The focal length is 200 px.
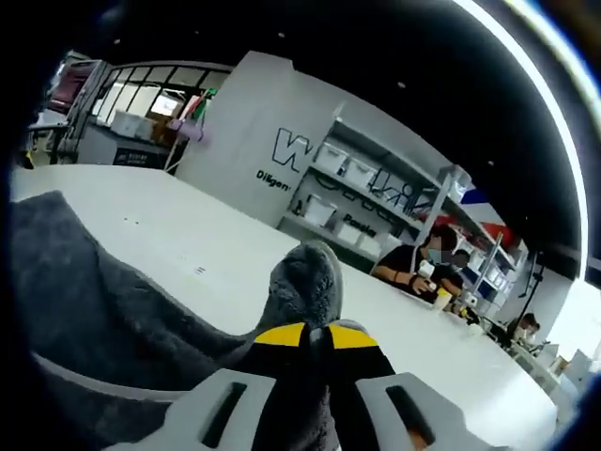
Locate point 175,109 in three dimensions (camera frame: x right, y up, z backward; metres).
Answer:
(-2.740, 2.510, -2.669)

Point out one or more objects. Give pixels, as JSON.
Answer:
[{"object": "person", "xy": [414, 267]}]

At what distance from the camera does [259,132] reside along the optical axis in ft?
7.683

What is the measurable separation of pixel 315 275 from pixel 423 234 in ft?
7.428

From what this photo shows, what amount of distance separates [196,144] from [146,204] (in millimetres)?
2369

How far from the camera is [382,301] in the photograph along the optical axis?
683 mm

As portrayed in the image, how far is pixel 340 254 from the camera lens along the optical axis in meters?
2.662

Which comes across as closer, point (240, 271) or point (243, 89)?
point (240, 271)

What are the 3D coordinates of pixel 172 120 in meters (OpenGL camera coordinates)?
(-1.503, 1.227, -1.478)

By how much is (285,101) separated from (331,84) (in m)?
0.755

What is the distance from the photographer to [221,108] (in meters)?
2.114

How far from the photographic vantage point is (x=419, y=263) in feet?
3.809

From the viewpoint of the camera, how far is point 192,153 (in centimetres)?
220.5

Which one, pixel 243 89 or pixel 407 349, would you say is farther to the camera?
pixel 243 89

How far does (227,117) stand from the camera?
216.8 cm

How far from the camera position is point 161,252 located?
29.7 cm

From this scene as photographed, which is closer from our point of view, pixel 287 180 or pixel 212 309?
pixel 212 309

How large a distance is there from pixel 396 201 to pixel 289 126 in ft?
5.978
